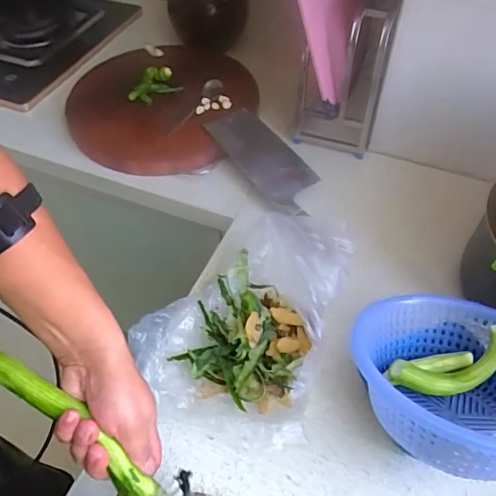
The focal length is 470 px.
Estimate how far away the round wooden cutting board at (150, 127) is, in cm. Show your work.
Opposite edges: (65, 118), (259, 104)
Physical size ≈ 34.0 cm
Apparent size = √((259 - 65)² + (118 - 104)²) = 195 px
Distance = focal length · physical size / apparent size = 470 · 34.0 / 195 = 81.9 cm
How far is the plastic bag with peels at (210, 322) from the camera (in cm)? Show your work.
Opposite edges: (248, 217), (248, 447)
Physical size ≈ 27.0 cm
Apparent size = 447 - 217 = 230 px
Distance = focal length · physical size / apparent size = 470 · 27.0 / 230 = 55.2 cm
